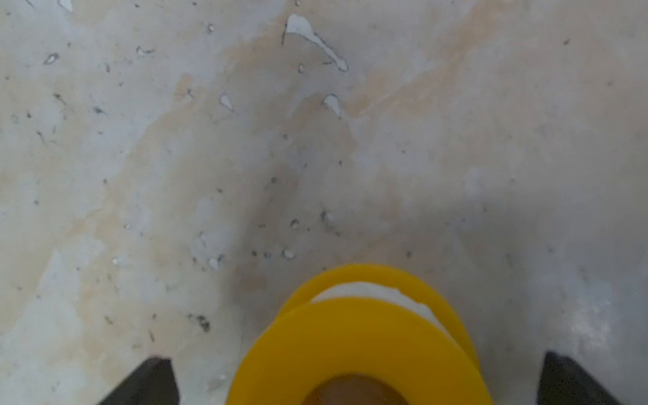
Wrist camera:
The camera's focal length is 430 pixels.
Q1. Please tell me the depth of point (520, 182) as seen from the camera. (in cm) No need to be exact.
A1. approx. 11 centimetres

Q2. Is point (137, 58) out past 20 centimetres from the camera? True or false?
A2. false

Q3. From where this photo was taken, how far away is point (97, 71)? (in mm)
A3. approx. 122 millimetres

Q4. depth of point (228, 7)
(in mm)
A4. approx. 114 millimetres

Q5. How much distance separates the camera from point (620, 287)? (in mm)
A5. approx. 107 millimetres

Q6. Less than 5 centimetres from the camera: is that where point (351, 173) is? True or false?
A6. false

